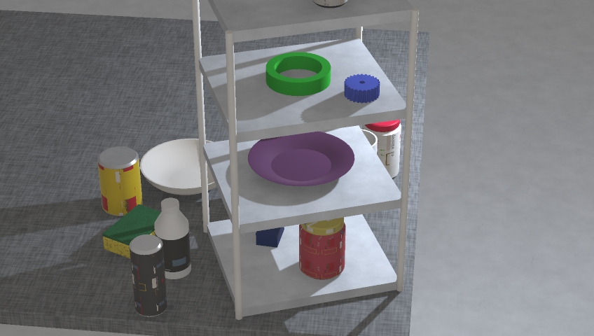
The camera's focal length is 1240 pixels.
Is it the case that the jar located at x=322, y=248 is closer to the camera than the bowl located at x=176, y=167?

Yes

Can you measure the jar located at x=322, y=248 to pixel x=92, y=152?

0.63 m

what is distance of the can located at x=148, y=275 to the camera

1.98 m

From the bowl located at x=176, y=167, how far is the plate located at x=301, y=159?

0.40 m

